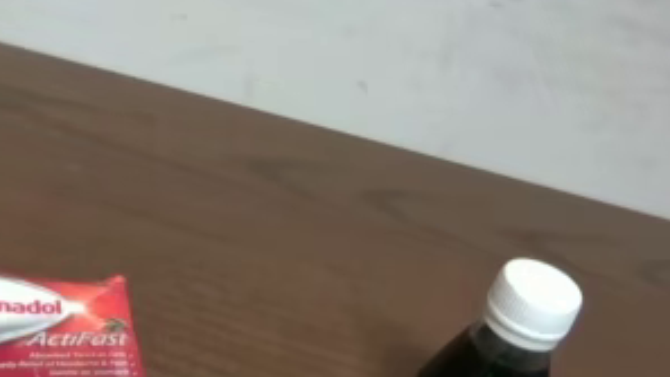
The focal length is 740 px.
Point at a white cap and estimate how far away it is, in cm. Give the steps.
Position in the image: (535, 299)
Edge pixels: (492, 285), (571, 324)
Span in pixels = √((571 − 492)² + (324 − 285)²) = 88 px
Physical span ≈ 3.0 cm
Distance = focal length × physical span / span in pixels = 740 × 3.0 / 88 = 25.2 cm
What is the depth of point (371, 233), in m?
0.49
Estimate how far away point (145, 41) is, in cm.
60.3
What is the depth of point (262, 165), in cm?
53.2
